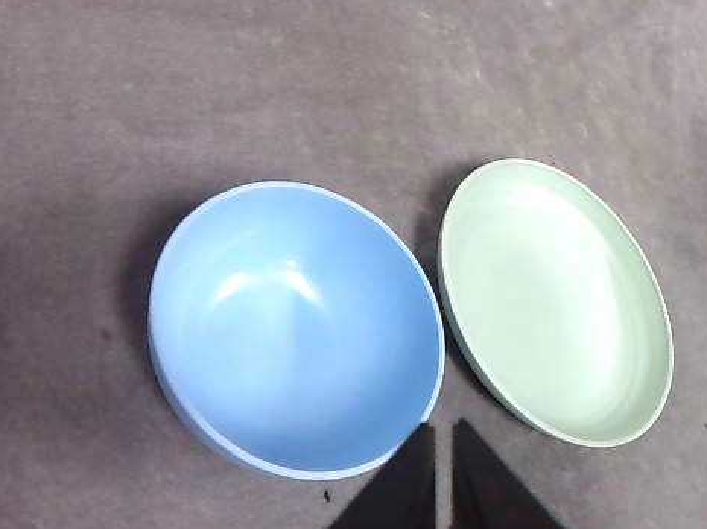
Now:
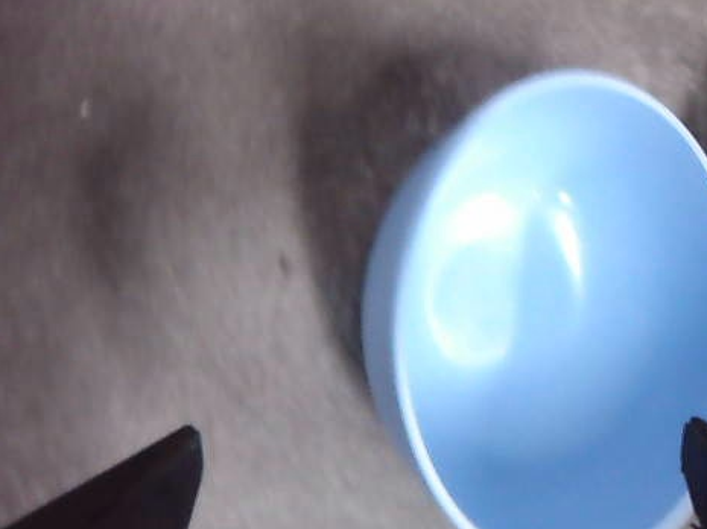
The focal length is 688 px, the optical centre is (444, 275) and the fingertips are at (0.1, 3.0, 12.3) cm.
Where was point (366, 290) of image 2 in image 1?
[149, 338]
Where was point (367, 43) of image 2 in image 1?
[156, 201]
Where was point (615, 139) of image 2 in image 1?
[326, 226]
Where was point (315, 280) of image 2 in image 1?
[130, 343]
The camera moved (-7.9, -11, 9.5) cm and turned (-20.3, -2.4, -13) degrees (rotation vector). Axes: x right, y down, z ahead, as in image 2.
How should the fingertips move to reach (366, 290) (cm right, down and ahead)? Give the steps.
In image 1: (149, 338)
Lens distortion: small
With the camera's turn undone = (149, 338) rotated by (20.3, 2.4, 13) degrees = (191, 24)
Disparity in y = 24 - 290 = -266 px
Pixels from centre = 24 - 275 = -251 px
Depth = (focal length * move down - pixels from centre * move ahead) / disparity = (688 * (-11) - (-251) * 9.5) / (-266) = (-7568 - (-2384.5)) / (-266) = -5183.5 / (-266) = 19.5 cm
Right of the camera = (x - centre x) * depth / focal length = (366 - 444) * 19.5 / 688 = -2.2 cm
Down from the camera = (y - centre y) * depth / focal length = (290 - 275) * 19.5 / 688 = 0.4 cm
Offset = (right, down, depth) - fingertips = (-2.2, 0.4, 19.5) - (0.1, 3.0, 12.3) = (-2.3, -2.6, 7.2) cm
Between the fingers? no
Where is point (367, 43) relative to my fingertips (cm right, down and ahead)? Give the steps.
In image 1: (156, 201)
Lens distortion: small
With the camera's turn undone = (156, 201) rotated by (20.3, 2.4, 13) degrees = (211, -132)
Disparity in y = -132 - 43 = -175 px
Pixels from centre = -132 - 275 = -407 px
Depth = (focal length * move down - pixels from centre * move ahead) / disparity = (688 * (-11) - (-407) * 9.5) / (-175) = (-7568 - (-3866.5)) / (-175) = -3701.5 / (-175) = 21.2 cm
Right of the camera = (x - centre x) * depth / focal length = (367 - 444) * 21.2 / 688 = -2.4 cm
Down from the camera = (y - centre y) * depth / focal length = (43 - 275) * 21.2 / 688 = -7.1 cm
Offset = (right, down, depth) - fingertips = (-2.4, -7.1, 21.2) - (0.1, 3.0, 12.3) = (-2.5, -10.1, 8.9) cm
Between the fingers? no
